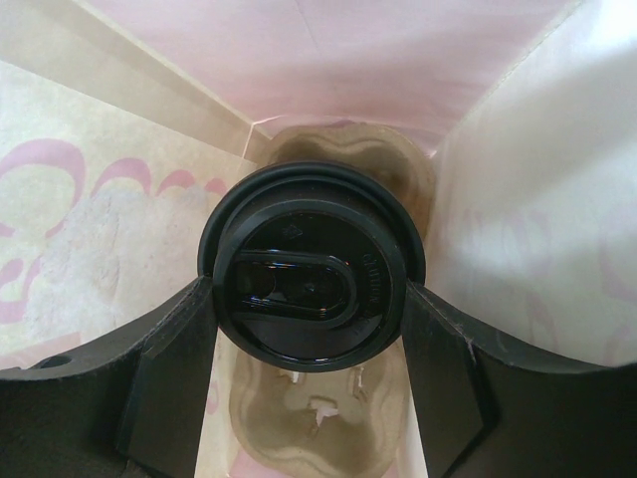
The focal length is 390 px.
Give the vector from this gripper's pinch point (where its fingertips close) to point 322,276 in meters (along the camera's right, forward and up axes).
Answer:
(0.005, -0.010, 0.006)

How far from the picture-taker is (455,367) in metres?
0.092

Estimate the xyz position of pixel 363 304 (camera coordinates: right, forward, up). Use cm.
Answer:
(1.6, 14.0, -2.3)

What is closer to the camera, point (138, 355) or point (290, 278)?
point (138, 355)

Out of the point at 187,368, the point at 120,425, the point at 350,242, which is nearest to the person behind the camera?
the point at 120,425

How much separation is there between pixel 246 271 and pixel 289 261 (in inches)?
0.64

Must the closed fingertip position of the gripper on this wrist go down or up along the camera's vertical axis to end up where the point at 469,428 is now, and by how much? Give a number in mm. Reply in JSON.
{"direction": "down", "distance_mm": 22}

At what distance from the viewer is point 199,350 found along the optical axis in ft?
0.392

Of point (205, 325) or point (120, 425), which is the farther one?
point (205, 325)

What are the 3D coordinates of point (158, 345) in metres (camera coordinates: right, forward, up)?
(-0.037, 0.089, -0.024)

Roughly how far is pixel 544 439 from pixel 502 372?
0.012m

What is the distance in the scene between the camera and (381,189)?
13.9cm

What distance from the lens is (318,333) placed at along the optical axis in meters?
0.145

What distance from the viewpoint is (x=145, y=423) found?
8.2cm

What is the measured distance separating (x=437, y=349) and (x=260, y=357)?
70 millimetres

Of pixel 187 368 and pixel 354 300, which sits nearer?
pixel 187 368

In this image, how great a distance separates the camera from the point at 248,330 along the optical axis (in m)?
0.145

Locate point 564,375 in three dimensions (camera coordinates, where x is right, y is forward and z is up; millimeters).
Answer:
(33, 53, -18)

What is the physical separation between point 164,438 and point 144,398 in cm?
1.8

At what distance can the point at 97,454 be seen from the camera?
0.221 ft

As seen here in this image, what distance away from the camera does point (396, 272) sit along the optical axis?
13.5 centimetres

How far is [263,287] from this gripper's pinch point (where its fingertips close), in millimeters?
19

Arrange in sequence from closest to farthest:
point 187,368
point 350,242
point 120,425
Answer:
point 120,425 < point 187,368 < point 350,242

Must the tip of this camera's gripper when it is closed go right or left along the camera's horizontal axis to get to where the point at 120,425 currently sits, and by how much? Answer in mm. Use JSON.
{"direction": "left", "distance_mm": 33}

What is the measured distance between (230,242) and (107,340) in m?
0.052

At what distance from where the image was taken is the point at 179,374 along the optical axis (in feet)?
0.337
